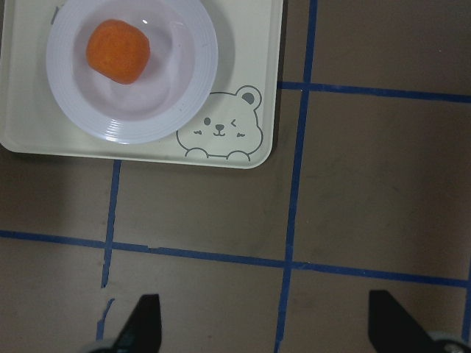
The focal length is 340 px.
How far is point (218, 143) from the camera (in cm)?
45.7
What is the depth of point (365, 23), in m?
0.45
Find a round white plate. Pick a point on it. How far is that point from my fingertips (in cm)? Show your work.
Where the fingertips would meet: pixel (262, 299), depth ≈ 16.0 cm
Round white plate: pixel (141, 112), depth ≈ 46.5 cm
Forward = object depth − fingertip depth = 46.5 − 16.0 = 30.5 cm
Right of the fingertips ≈ -14.1 cm
Down from the fingertips ≈ -14.5 cm
Straight-line distance = √(forward² + right² + down²) = √(30.5² + (-14.1)² + (-14.5)²) = 36.6 cm
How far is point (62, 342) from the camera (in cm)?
46.4
